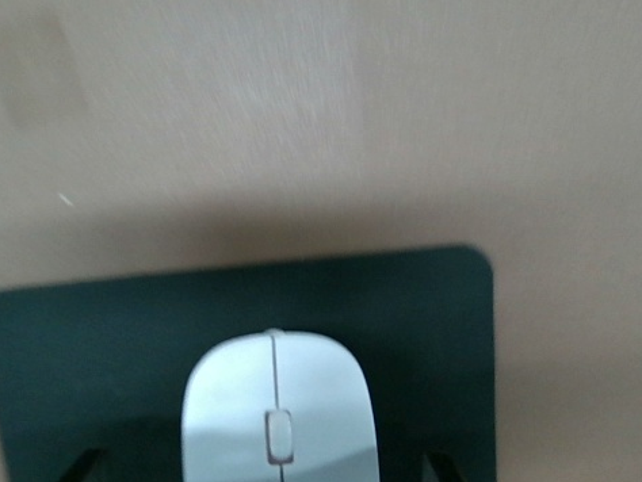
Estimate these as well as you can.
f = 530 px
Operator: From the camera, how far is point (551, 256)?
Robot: roughly 6.6 inches
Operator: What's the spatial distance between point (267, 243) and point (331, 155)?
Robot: roughly 1.3 inches
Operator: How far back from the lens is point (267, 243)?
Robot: roughly 6.3 inches
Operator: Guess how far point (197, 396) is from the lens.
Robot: roughly 6.1 inches
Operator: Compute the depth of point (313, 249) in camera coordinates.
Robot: roughly 6.3 inches
